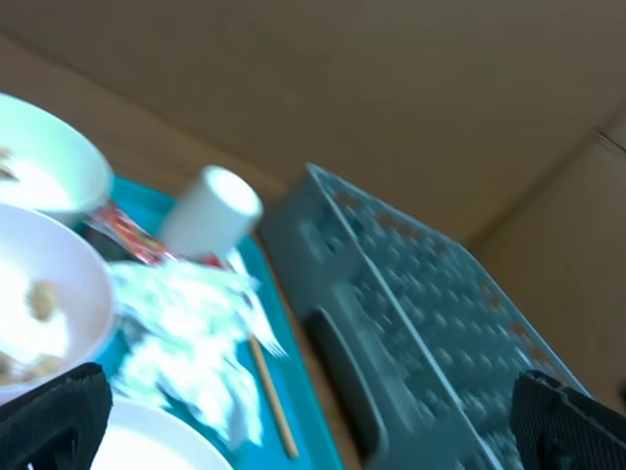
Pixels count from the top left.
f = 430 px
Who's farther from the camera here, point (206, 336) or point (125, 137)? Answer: point (125, 137)
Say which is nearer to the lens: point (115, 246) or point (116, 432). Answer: point (116, 432)
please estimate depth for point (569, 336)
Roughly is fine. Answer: 89 cm
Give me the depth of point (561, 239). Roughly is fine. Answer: 95 cm
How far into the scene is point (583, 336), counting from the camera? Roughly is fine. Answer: 87 cm
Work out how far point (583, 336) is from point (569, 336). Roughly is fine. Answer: 3 cm
